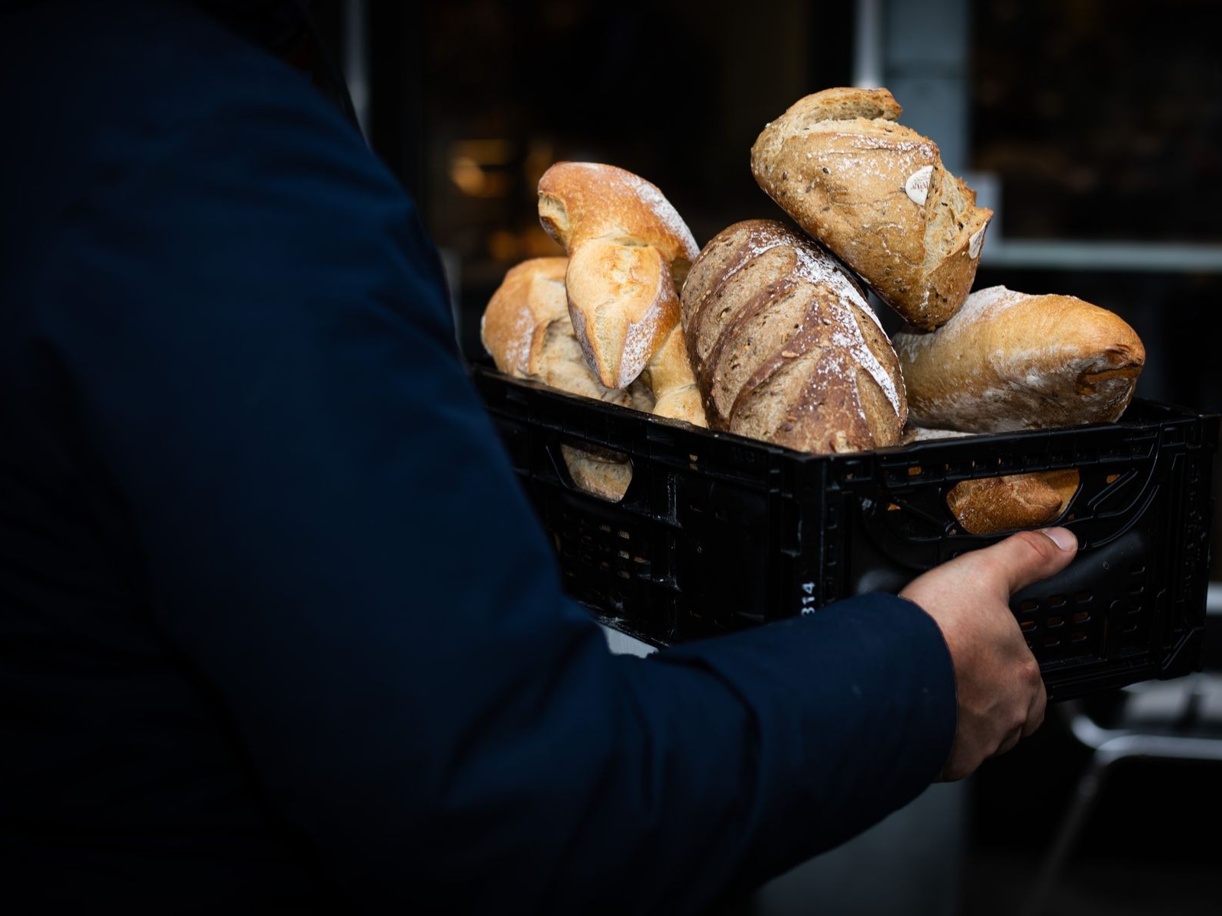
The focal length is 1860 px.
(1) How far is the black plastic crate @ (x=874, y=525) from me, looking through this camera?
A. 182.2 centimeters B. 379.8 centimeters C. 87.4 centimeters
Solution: C
